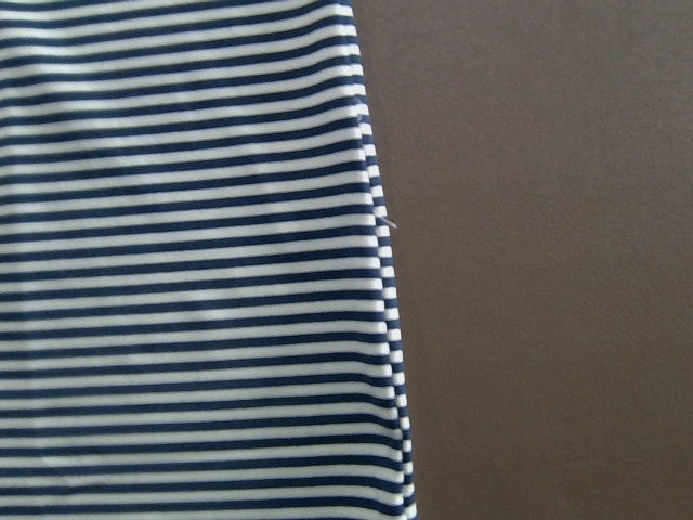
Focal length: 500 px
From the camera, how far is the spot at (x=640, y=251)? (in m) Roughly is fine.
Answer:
About 0.15 m
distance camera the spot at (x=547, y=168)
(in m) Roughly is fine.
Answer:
About 0.16 m
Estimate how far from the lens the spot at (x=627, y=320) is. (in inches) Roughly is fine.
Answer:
About 6 in
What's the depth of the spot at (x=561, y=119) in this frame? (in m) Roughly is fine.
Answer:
About 0.16 m
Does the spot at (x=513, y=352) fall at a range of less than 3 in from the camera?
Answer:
Nope
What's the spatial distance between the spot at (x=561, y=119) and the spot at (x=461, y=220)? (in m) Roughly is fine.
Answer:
About 0.04 m
